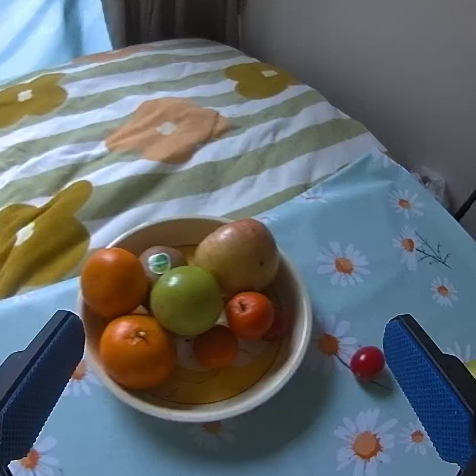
From the image, the width of the green apple @ (185, 296) is estimated at 5 centimeters.
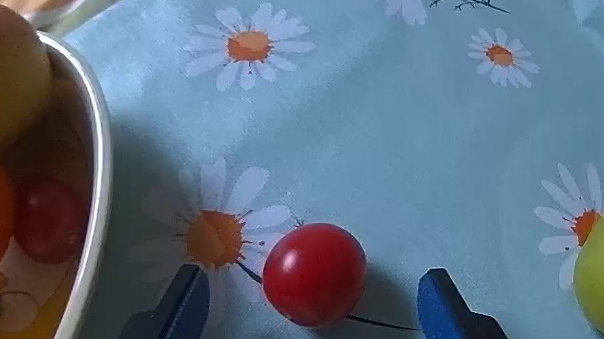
From the image, the width of the cherry tomato @ (316, 268) is estimated at 3 centimeters.
